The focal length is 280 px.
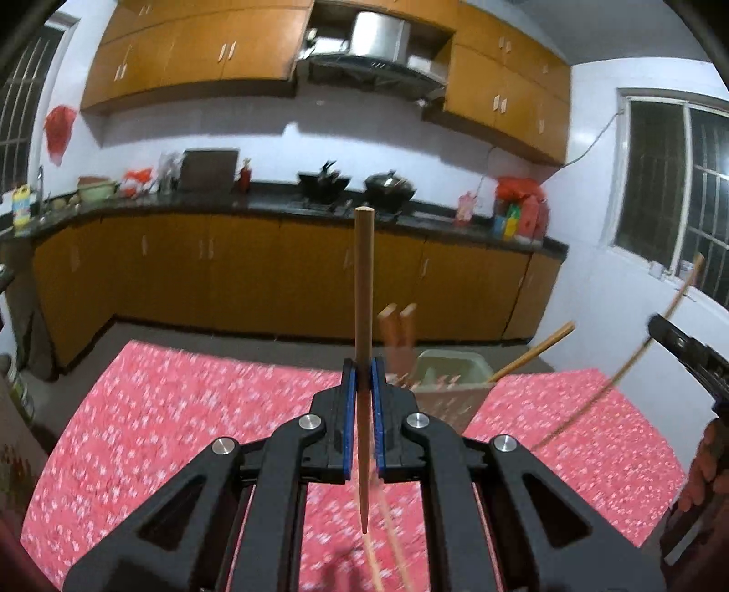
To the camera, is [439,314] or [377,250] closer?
[377,250]

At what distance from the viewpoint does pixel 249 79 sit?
112.5cm

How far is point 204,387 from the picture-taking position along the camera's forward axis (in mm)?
382

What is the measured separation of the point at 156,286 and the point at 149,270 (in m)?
0.104

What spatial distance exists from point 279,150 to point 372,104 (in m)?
0.705

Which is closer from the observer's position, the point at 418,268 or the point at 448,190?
the point at 418,268

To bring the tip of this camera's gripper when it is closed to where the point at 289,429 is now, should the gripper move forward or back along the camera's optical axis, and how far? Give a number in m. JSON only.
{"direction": "back", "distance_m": 0.058}

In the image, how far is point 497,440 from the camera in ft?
0.210

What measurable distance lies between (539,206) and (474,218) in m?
0.546

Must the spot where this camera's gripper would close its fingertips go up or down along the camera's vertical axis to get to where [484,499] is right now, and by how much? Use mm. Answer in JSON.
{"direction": "down", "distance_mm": 18}

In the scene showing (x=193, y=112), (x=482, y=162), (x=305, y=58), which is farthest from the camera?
(x=482, y=162)

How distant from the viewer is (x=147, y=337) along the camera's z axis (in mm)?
1301

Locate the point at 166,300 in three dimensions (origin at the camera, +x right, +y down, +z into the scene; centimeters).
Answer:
(-113.9, 2.6, 132.9)

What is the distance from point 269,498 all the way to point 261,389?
0.410 meters

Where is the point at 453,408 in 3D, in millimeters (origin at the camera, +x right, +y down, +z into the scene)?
(107, 135, 305)

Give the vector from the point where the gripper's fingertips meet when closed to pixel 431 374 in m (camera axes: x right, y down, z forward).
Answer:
(0.088, 0.067, 0.218)

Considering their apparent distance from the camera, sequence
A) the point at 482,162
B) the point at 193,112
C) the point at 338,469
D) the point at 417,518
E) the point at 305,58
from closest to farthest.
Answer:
the point at 338,469 → the point at 417,518 → the point at 305,58 → the point at 193,112 → the point at 482,162

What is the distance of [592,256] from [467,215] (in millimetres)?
1002

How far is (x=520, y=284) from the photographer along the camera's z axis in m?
1.723

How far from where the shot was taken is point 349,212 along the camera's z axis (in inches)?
55.53

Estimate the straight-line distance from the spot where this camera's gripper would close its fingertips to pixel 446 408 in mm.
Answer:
222

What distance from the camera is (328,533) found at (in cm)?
22.3

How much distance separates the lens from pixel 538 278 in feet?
5.695

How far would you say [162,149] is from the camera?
56.05 inches

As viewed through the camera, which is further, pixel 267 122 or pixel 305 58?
pixel 267 122

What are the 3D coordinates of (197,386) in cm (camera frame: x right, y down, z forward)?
(-26.7, 14.6, 37.7)

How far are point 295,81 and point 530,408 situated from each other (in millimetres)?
1915
